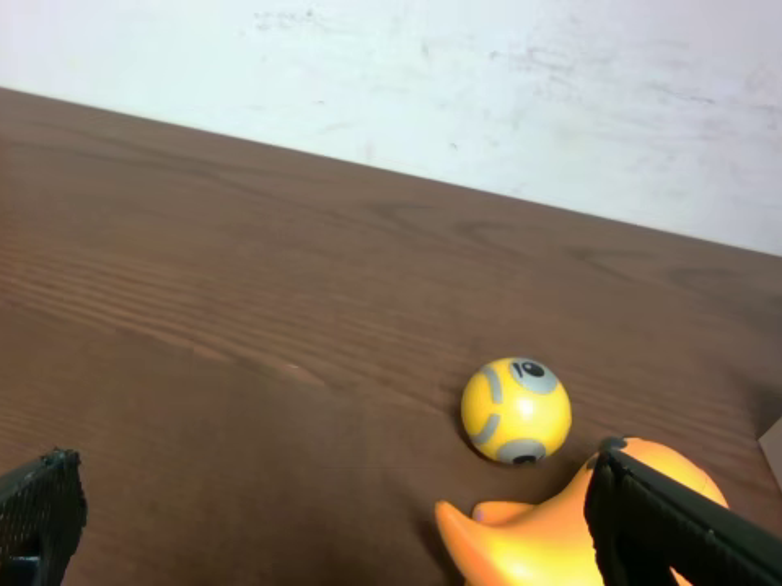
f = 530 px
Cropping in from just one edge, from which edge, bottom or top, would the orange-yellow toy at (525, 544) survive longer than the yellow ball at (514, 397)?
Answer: top
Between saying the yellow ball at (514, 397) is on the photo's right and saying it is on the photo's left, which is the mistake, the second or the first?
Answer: the second
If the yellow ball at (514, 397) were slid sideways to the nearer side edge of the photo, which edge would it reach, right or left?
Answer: right
